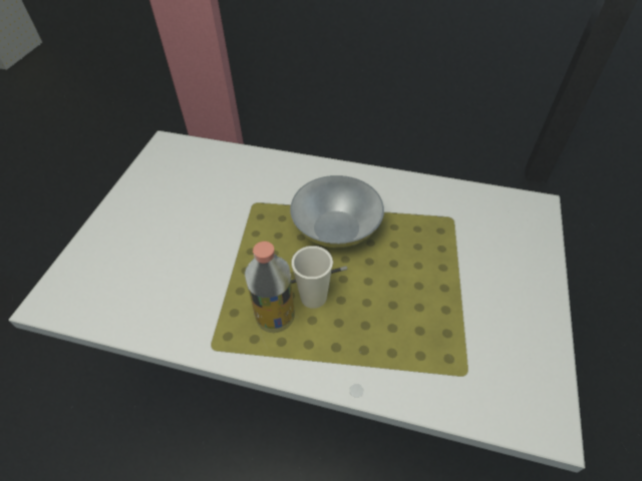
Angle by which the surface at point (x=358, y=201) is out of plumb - 39 deg
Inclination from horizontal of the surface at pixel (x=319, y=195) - 53 deg
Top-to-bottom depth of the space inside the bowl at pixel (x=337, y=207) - 6.0 centimetres
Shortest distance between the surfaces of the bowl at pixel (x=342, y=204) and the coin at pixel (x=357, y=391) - 24.7 centimetres
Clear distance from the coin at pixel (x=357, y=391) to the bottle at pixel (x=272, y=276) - 14.8 centimetres
